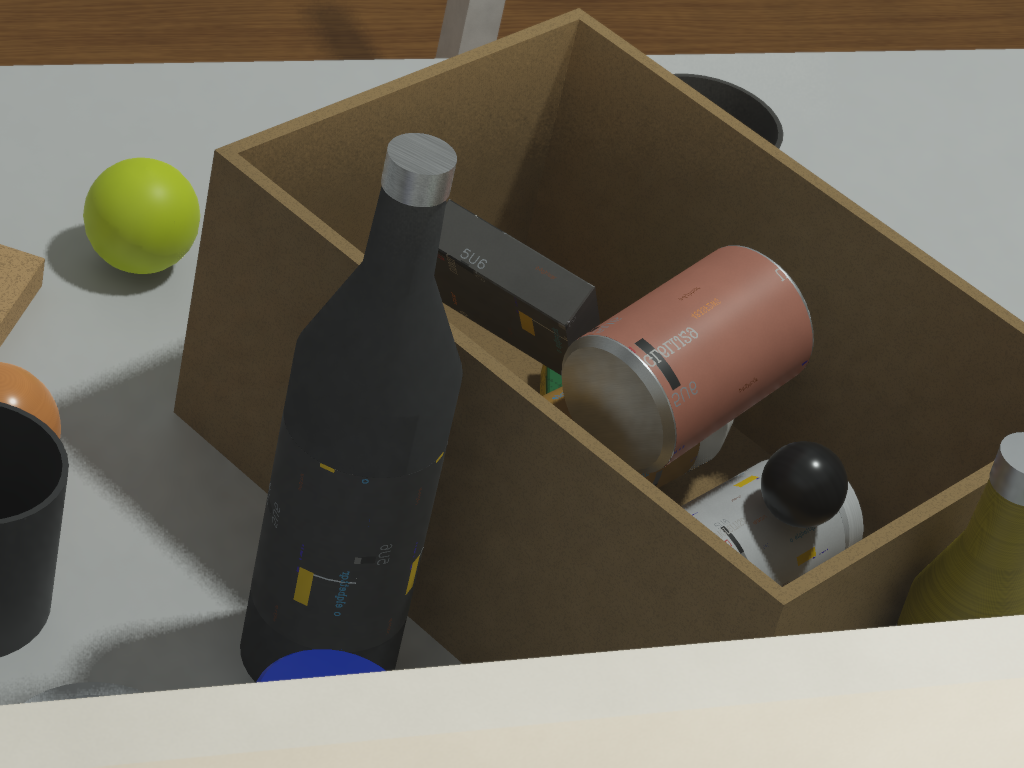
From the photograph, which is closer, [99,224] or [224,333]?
[224,333]

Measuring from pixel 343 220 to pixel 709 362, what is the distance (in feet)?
0.798

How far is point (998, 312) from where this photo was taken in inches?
59.89

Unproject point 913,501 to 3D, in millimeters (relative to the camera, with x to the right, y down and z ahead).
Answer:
(209, 61, 1605)

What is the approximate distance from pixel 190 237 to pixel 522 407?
0.334 m

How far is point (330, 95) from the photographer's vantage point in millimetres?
1859

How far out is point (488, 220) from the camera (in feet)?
5.606

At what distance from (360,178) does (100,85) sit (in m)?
0.291

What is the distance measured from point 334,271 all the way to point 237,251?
0.072m

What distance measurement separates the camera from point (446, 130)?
1626mm

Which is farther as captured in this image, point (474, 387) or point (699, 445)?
point (699, 445)

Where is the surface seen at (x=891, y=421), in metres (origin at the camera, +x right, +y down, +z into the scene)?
(0.197, 0.019, 1.596)

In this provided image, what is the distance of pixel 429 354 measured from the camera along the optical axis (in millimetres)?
1347

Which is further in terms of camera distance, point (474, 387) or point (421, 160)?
point (474, 387)

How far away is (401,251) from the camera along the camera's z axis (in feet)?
4.322

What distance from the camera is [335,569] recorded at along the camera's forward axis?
1404 millimetres

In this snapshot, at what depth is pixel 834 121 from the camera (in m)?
1.942

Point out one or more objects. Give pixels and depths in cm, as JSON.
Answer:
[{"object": "ball", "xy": [804, 484], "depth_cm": 149.5}, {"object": "can", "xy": [688, 357], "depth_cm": 145.6}]
